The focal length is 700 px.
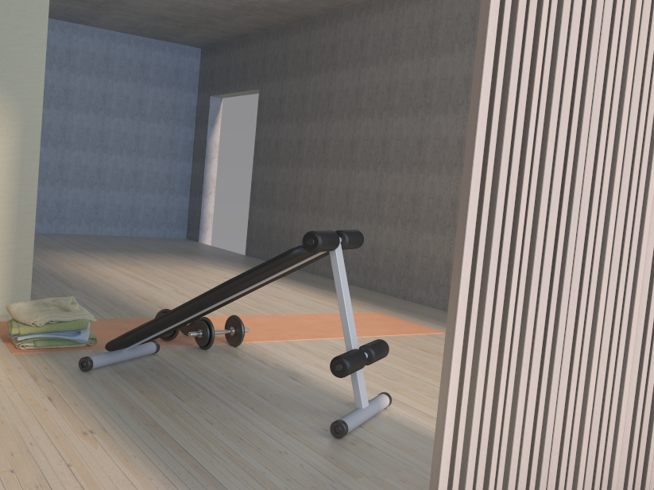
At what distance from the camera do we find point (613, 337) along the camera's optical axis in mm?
1470

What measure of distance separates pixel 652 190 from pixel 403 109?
499 cm

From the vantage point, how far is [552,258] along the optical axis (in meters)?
1.36

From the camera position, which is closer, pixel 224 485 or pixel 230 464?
pixel 224 485

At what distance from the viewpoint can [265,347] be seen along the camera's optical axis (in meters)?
3.94

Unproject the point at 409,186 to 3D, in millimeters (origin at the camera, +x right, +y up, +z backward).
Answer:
(729, 520, -6237)

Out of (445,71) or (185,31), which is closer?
(445,71)

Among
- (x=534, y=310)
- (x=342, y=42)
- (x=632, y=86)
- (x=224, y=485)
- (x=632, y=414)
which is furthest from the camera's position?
(x=342, y=42)

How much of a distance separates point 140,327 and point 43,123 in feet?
22.6

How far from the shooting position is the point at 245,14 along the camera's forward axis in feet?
25.7

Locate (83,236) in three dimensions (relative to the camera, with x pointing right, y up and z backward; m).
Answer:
(-3.22, 0.12, -9.25)

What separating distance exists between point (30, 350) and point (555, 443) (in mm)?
2738

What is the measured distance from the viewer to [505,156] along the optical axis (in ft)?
4.03

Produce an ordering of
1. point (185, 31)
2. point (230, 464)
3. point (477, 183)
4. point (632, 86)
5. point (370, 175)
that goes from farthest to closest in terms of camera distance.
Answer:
point (185, 31)
point (370, 175)
point (230, 464)
point (632, 86)
point (477, 183)

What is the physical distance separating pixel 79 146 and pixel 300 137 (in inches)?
133

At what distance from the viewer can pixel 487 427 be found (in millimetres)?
1283

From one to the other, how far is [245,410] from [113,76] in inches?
303

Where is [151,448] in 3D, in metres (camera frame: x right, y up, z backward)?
(-0.58, -0.68, -2.34)

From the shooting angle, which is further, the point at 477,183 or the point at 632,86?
the point at 632,86

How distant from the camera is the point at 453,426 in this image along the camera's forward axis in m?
1.23

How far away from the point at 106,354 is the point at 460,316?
239cm

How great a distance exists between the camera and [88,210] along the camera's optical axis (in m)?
9.48

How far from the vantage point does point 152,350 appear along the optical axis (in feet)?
11.5
